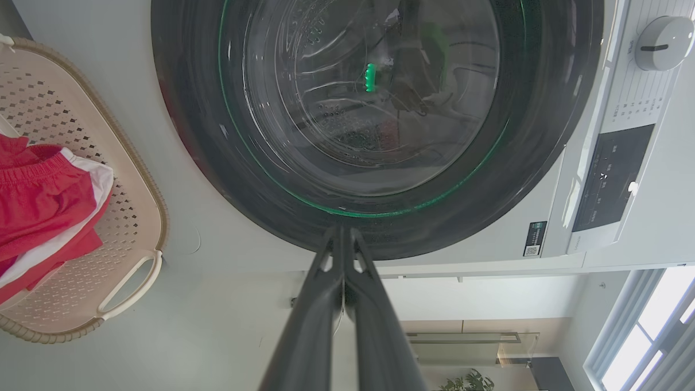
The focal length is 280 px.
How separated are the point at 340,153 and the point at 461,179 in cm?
17.3

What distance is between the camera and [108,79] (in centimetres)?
32.9

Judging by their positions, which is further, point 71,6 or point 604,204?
point 604,204

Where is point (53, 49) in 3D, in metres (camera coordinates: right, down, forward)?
(-0.335, -0.168, 0.304)

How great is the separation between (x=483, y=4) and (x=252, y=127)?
322 mm

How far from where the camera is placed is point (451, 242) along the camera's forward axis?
388 millimetres

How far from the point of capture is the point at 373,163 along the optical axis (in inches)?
16.28

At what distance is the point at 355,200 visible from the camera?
0.409 m

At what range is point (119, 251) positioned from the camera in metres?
0.372

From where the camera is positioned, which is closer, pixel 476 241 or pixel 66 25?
pixel 66 25

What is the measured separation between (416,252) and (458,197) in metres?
0.097

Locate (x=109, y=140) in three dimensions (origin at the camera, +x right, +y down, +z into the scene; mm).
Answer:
(-311, -72, 359)

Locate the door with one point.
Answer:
[376,101]

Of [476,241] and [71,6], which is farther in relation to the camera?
[476,241]

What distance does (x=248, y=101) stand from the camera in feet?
1.226

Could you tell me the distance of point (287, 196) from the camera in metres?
0.403

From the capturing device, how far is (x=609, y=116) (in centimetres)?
37.2

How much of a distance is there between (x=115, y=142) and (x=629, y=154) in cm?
73.1
